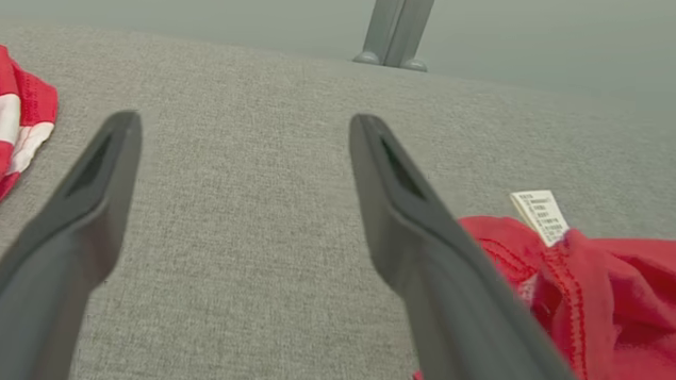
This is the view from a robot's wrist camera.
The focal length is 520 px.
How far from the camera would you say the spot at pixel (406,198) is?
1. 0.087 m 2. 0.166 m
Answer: 1
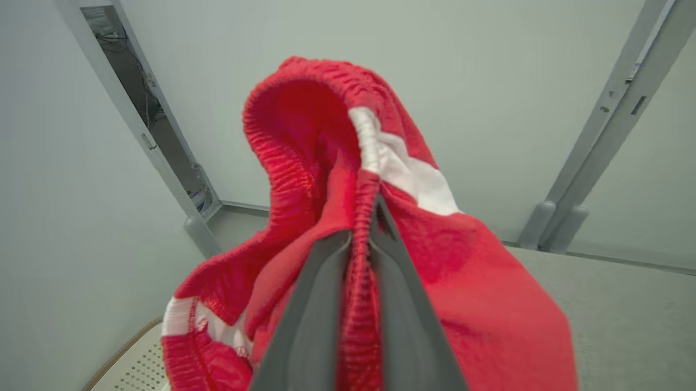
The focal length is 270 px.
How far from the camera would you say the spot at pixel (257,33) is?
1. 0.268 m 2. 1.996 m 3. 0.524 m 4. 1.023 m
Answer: 3
